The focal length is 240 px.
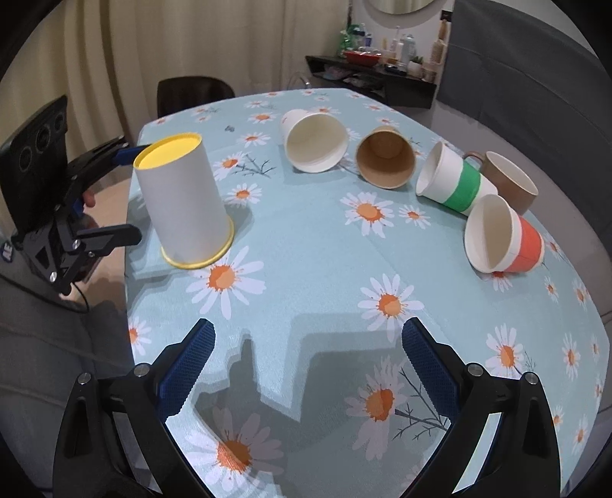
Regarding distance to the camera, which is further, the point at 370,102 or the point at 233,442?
the point at 370,102

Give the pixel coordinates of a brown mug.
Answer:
(509, 180)

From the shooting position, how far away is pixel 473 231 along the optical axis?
0.207 metres

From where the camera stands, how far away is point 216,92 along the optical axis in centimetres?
59.0

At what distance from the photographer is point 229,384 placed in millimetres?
129

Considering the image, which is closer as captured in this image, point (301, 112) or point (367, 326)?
point (367, 326)

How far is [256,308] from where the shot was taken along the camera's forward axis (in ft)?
0.538

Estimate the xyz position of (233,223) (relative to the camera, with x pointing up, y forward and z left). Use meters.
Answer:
(0.030, 0.213, 0.067)

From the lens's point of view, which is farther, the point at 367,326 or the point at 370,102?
the point at 370,102

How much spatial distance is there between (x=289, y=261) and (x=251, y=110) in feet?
1.300

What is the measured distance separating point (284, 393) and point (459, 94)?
1.136m

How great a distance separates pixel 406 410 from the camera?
12.1 cm

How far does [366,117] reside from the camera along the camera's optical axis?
423 millimetres

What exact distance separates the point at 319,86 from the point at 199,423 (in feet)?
4.680

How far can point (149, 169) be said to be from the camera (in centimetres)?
11.8

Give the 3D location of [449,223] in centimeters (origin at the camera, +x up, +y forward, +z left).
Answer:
(3.6, 23.3, -16.6)

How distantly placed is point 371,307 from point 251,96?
1.903ft

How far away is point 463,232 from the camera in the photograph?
22.5cm
